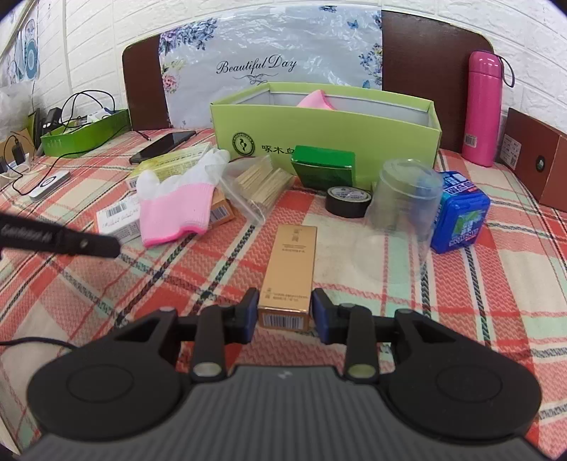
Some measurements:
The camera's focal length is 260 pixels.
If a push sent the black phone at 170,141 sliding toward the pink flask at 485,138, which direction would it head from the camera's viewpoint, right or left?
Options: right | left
right
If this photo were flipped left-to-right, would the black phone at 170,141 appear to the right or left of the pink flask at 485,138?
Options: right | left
right
